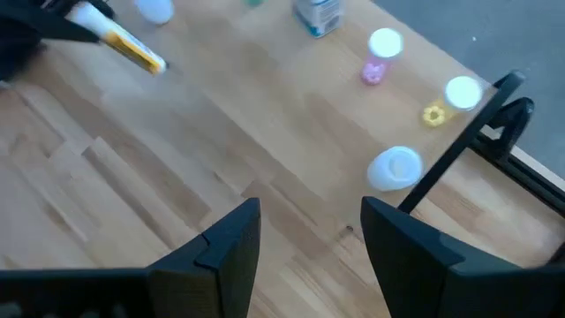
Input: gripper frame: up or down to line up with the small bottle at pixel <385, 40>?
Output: Up.
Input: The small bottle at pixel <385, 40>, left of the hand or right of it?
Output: Right.
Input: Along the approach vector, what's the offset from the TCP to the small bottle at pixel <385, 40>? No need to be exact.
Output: 0.16 m.
